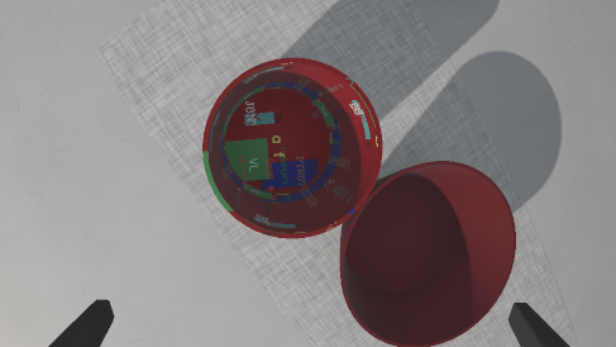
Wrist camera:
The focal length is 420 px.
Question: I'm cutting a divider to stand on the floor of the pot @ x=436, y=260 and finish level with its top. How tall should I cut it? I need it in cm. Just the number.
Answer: 6.3

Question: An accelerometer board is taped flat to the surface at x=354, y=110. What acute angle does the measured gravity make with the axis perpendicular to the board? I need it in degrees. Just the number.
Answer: 89

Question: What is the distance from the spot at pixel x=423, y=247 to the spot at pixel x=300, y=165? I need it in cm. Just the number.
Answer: 12.0

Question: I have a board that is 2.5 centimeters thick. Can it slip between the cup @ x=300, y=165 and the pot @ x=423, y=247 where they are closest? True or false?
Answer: false

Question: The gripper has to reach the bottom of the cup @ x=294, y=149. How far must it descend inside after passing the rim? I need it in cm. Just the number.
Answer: 10.3

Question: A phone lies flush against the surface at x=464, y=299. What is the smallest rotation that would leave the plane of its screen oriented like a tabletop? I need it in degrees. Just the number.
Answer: 77

